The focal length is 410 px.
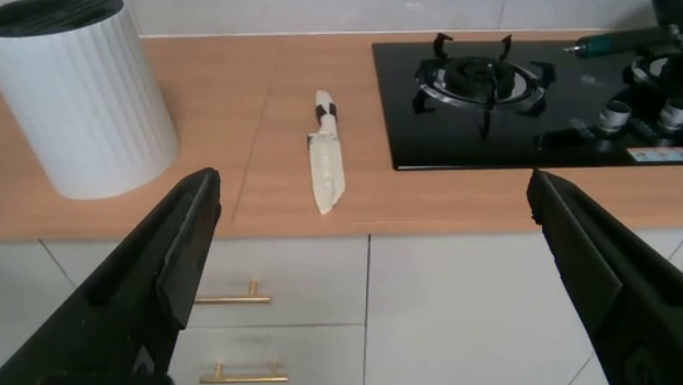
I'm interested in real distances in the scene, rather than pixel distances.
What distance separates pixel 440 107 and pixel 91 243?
1.644 feet

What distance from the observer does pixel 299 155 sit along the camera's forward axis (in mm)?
545

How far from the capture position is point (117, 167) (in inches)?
18.40

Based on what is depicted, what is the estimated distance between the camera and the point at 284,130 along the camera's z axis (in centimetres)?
59.4

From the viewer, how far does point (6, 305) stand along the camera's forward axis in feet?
1.82

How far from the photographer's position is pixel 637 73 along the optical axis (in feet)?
2.27

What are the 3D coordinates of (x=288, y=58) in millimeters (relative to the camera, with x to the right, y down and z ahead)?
(-102, -258, 790)

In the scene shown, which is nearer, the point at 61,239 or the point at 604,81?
the point at 61,239

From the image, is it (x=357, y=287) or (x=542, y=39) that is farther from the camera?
(x=542, y=39)

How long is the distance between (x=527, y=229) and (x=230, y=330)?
442 mm

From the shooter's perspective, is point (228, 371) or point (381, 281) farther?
point (228, 371)

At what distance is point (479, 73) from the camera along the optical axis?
673 millimetres

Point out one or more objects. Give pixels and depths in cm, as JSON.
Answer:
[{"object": "holder", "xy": [72, 98], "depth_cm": 40.2}, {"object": "knife", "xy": [323, 167], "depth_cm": 50.5}]

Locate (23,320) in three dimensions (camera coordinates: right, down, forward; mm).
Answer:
(-456, 183, 585)

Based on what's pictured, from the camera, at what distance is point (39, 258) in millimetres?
479

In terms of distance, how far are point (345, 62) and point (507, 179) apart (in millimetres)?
404

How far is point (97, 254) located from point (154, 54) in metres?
0.50

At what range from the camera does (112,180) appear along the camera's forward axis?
47.2 cm
